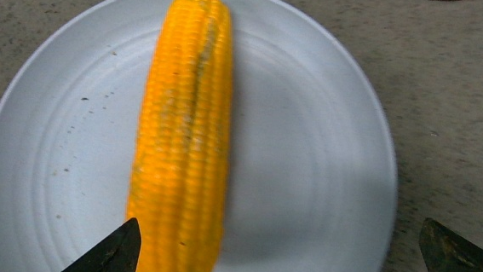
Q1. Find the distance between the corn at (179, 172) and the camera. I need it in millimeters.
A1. It's about 154 millimeters away.

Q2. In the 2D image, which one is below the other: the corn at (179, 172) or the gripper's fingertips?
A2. In the 2D image, the gripper's fingertips are below the corn at (179, 172).

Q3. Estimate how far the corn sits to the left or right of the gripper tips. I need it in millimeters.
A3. 38 millimeters left or so.

